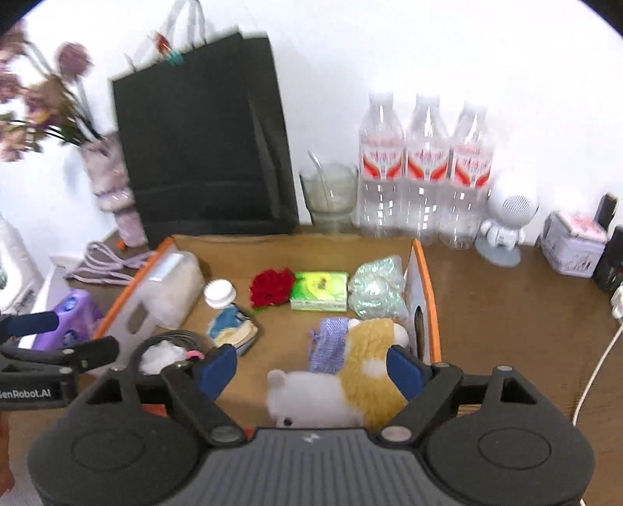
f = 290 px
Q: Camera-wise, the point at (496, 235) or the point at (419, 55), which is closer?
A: Should be the point at (419, 55).
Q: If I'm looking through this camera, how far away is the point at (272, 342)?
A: 0.310 m.
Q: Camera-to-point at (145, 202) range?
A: Roughly 0.405 m.
